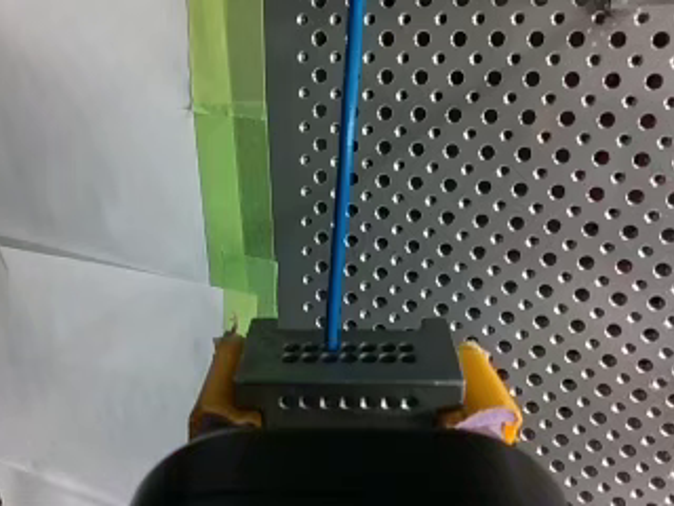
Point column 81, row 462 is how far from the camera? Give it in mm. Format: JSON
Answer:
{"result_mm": 571}
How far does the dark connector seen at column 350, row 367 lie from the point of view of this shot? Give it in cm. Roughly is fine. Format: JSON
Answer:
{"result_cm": 11}
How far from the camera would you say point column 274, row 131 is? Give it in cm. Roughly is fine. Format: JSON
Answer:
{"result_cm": 40}
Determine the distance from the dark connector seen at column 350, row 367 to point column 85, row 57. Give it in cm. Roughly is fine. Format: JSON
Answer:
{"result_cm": 38}
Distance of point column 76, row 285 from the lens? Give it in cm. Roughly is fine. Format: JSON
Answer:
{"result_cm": 49}
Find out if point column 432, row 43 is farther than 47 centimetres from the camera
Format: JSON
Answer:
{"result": false}
